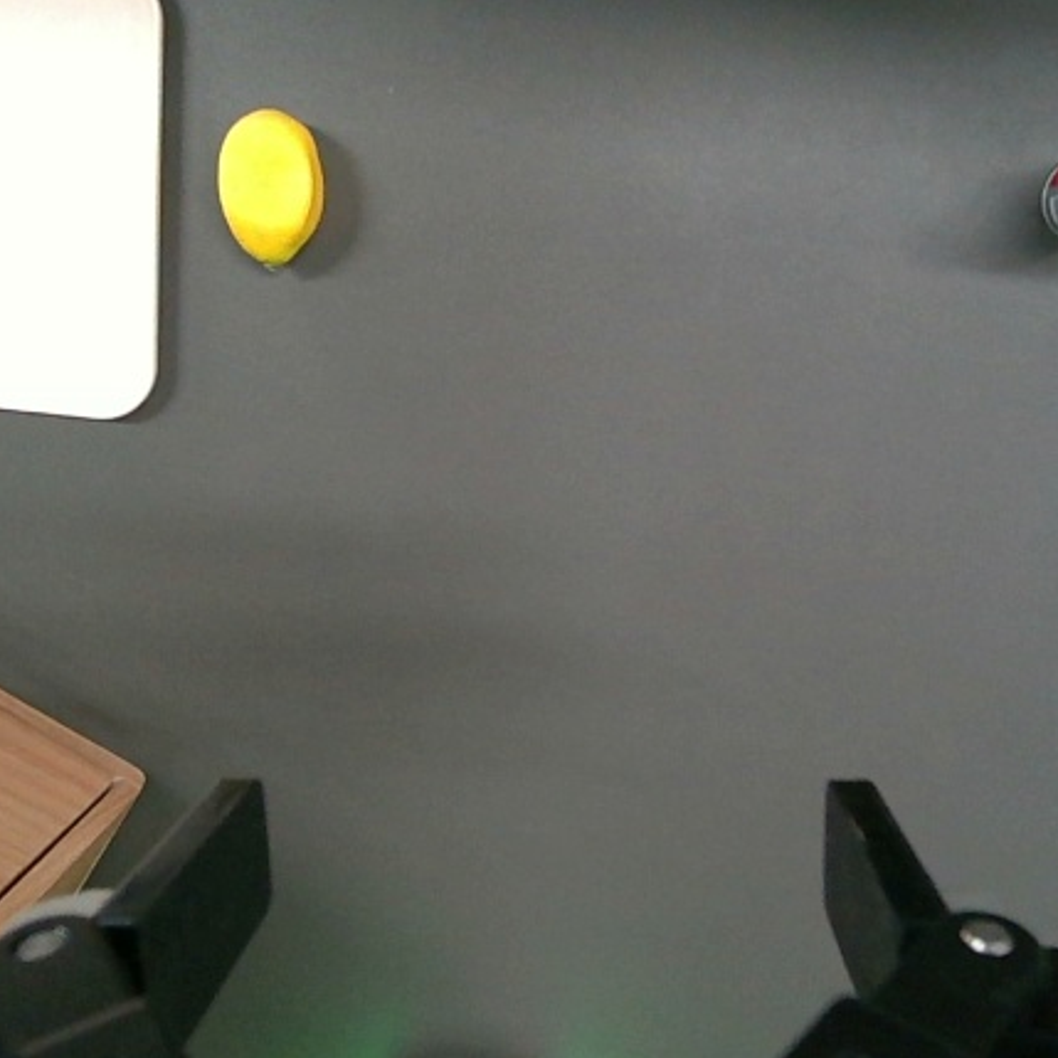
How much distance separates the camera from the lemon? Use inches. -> 20.9 inches
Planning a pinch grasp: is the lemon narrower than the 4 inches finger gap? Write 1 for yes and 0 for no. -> 1
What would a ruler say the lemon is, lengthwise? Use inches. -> 3.3 inches
